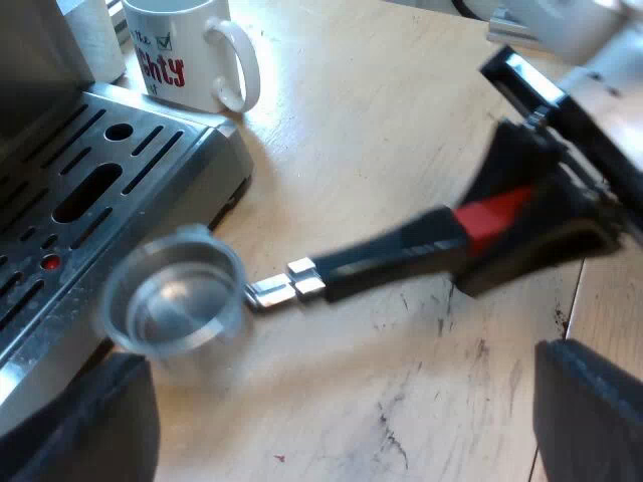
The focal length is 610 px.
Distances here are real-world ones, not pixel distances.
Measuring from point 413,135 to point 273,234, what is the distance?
0.155 m

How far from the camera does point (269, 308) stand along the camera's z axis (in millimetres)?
268

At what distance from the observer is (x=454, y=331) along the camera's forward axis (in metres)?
0.376

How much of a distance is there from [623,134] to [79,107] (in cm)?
35.8

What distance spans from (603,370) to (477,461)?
241 millimetres

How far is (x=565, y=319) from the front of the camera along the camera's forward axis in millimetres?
381

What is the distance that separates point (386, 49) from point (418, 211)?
21.7cm

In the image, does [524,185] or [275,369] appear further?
[275,369]

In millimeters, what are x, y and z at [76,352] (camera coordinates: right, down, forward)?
(-136, 52, 330)

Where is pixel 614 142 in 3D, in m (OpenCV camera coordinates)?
(0.111, -0.045, 0.240)

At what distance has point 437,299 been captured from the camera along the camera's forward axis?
0.392m

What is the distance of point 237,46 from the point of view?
0.457m

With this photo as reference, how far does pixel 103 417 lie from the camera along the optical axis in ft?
0.308

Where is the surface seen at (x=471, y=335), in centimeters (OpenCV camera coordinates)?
(8.7, 4.9, 37.4)

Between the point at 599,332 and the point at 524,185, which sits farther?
the point at 599,332

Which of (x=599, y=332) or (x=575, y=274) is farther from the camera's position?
(x=575, y=274)

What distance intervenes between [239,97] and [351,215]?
0.502 feet

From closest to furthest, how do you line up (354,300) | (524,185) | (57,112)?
(524,185)
(354,300)
(57,112)

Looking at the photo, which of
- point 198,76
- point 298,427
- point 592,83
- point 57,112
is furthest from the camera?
point 198,76

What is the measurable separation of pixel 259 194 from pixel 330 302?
0.199m

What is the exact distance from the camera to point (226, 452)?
32.9 cm

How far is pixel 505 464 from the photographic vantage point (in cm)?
32.3

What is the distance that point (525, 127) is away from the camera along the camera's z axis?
27.1 centimetres
